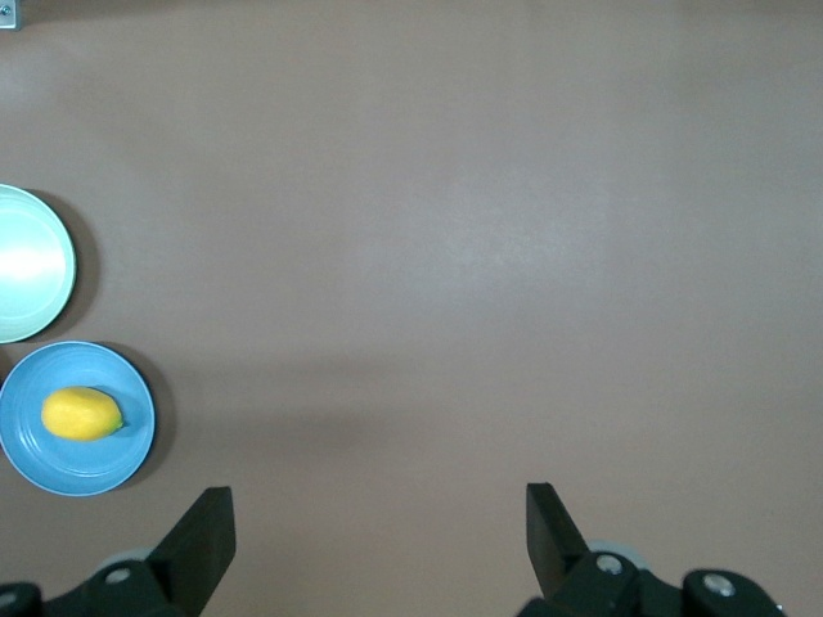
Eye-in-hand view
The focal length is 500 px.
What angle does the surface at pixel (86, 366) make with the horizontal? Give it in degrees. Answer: 6°
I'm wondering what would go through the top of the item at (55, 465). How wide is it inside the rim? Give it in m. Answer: 0.19 m
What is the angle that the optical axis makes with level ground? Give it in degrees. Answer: 88°
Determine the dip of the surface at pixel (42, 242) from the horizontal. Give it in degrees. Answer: 2°
